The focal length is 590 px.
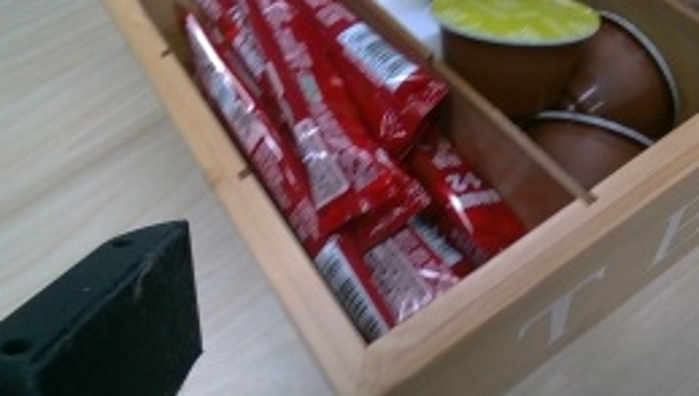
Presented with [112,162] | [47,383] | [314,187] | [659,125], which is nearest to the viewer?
[47,383]

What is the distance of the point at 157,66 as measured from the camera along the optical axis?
0.718 feet

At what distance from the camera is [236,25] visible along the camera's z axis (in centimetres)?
22.8

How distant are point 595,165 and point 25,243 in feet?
0.846

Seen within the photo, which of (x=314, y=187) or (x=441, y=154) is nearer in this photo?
(x=314, y=187)

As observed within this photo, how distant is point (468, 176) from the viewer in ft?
0.652

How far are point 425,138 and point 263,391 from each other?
11.1 centimetres

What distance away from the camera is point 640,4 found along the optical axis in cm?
18.7

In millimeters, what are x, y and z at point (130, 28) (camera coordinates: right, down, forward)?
(-83, -65, 236)

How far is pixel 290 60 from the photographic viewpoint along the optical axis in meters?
0.194

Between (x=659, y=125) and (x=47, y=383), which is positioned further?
(x=659, y=125)

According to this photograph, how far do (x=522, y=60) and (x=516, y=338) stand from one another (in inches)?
3.17

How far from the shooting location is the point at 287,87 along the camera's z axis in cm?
18.6

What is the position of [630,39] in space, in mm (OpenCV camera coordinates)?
(95, -54, 190)

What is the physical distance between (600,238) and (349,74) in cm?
9.7

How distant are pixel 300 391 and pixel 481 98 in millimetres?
124

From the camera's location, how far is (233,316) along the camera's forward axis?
0.789 feet

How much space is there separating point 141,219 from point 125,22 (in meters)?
0.089

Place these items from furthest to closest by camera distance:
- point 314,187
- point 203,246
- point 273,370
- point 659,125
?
point 203,246 > point 273,370 > point 659,125 > point 314,187

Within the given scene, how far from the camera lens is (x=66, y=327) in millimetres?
67

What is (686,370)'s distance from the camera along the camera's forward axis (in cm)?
18.3

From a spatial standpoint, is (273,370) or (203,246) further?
(203,246)

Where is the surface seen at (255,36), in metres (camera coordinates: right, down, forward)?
(-0.031, -0.055, 0.206)
